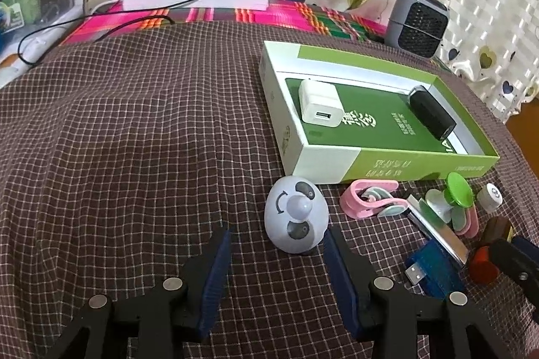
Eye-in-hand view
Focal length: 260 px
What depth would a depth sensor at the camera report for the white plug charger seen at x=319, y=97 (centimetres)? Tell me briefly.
It's 20.1 centimetres away.

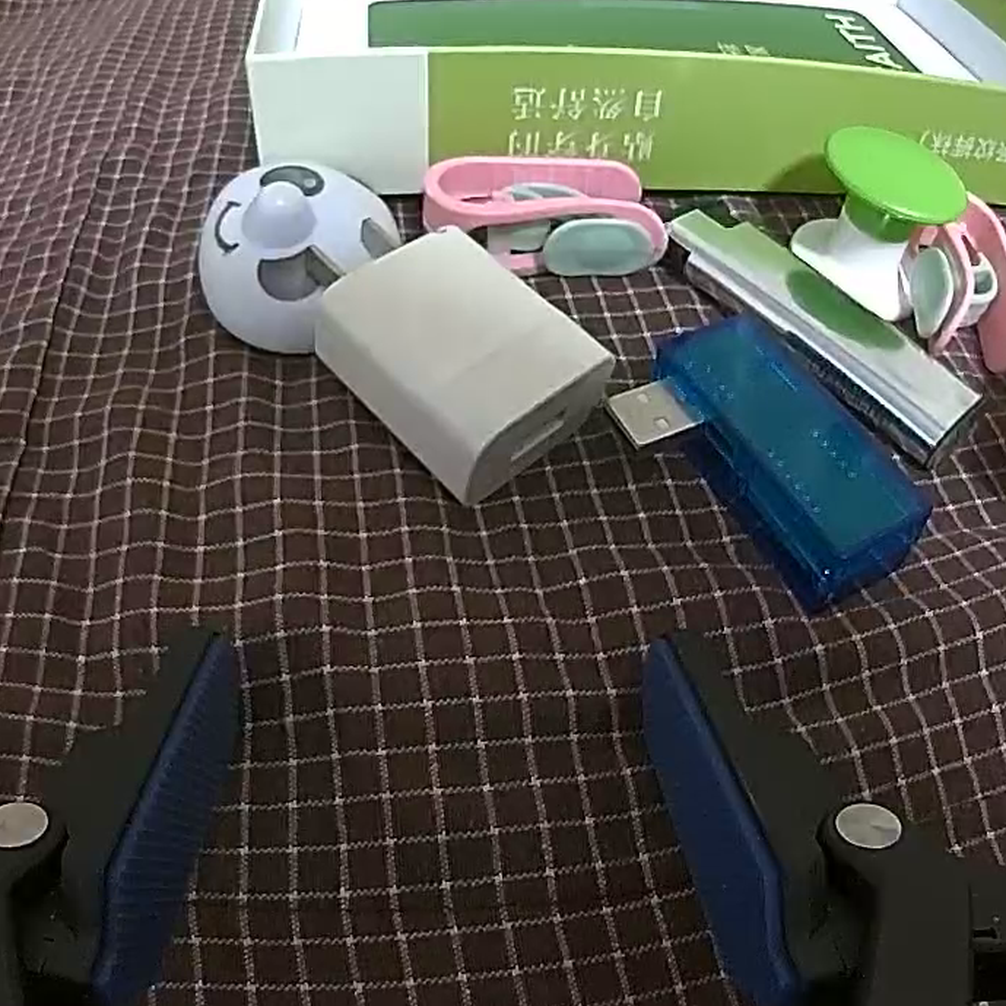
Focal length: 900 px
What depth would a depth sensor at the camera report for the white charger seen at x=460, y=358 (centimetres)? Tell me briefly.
It's 13.8 centimetres away.

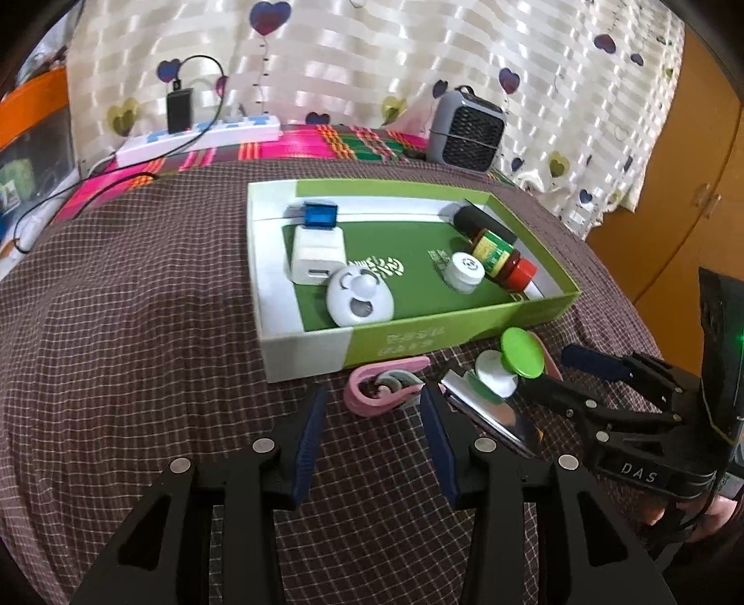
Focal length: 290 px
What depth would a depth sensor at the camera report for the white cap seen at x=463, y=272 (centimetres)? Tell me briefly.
It's 18.7 centimetres away.

